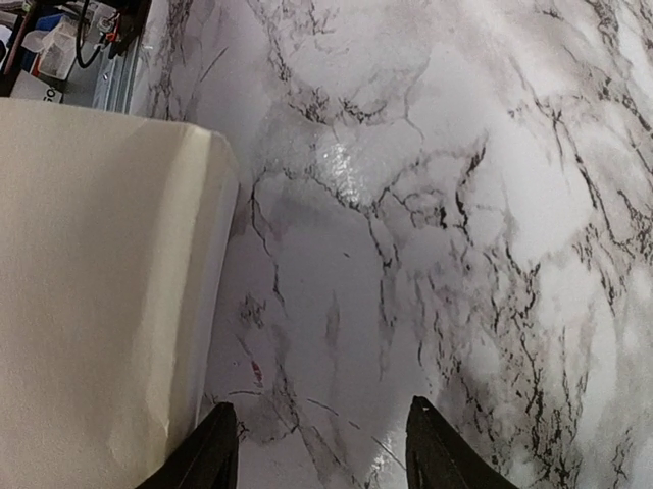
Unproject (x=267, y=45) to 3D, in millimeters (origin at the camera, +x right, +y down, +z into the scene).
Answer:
(-26, -103, 164)

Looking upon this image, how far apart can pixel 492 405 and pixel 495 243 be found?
0.163 feet

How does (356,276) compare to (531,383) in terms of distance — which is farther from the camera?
(356,276)

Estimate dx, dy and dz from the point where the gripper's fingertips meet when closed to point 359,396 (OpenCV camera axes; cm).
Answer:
(1.4, 0.3, 2.3)

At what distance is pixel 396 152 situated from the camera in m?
0.12

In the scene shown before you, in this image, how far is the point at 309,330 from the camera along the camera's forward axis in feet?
0.43

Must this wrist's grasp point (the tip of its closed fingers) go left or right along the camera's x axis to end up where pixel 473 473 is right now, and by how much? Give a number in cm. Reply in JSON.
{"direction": "right", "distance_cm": 3.0}

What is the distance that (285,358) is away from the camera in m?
0.14

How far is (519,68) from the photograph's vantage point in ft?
0.30

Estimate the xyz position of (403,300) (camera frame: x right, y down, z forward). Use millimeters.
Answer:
(28, 19, 112)

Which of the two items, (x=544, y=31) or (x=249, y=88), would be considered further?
(x=249, y=88)

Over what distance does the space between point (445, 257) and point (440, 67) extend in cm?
6.7

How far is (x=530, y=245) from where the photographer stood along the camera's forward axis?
0.09 meters

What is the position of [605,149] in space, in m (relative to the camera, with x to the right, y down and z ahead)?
(0.084, -0.027, 0.077)

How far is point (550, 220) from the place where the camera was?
87 mm

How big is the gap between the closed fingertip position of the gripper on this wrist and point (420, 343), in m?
0.04

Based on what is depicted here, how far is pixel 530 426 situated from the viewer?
8.2 centimetres

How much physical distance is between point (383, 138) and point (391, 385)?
0.284ft

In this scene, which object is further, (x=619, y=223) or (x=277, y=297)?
(x=277, y=297)

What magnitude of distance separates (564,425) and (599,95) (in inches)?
3.94

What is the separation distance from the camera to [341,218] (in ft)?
0.42

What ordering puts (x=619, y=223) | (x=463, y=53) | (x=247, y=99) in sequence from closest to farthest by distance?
(x=619, y=223) < (x=463, y=53) < (x=247, y=99)

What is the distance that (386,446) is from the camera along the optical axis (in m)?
0.11

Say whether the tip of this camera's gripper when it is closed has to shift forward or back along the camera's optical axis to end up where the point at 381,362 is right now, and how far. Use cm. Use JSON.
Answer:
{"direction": "forward", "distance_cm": 2.0}

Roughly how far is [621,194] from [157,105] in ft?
0.89

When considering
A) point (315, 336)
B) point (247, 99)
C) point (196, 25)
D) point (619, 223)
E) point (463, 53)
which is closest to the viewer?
point (619, 223)

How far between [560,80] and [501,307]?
0.07 m
